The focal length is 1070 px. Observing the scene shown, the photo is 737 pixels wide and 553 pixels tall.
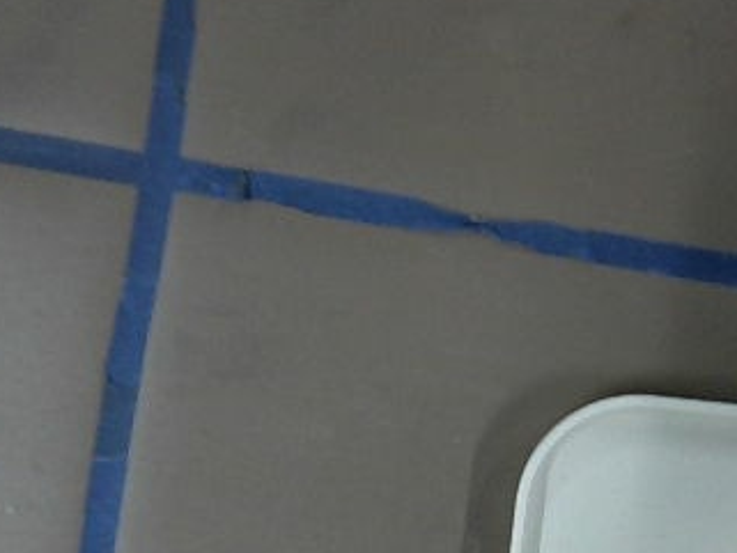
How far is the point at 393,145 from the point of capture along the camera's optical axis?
1.006 ft

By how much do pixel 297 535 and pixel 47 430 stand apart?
0.077 metres

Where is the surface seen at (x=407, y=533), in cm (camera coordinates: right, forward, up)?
(1.1, 30.9, -7.5)

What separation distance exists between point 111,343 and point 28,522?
57 millimetres

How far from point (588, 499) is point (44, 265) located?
0.555ft

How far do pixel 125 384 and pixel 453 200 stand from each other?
4.22 inches

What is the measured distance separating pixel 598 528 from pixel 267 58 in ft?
0.542

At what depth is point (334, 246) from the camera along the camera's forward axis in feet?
1.008

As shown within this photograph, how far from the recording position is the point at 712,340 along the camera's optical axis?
0.307 metres

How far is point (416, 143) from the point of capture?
306 millimetres

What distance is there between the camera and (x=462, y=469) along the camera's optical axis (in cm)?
30.8

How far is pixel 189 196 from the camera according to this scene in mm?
308

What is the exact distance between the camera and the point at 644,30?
305mm

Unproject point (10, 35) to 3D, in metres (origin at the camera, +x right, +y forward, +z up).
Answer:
(-0.098, 0.307, 0.066)

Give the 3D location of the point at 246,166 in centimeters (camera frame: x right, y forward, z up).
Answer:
(-3.4, 30.7, 3.1)

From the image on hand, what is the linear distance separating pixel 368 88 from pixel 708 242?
0.352 ft

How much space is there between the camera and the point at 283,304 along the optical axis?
308 mm

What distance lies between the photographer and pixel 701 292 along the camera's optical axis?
1.005 feet
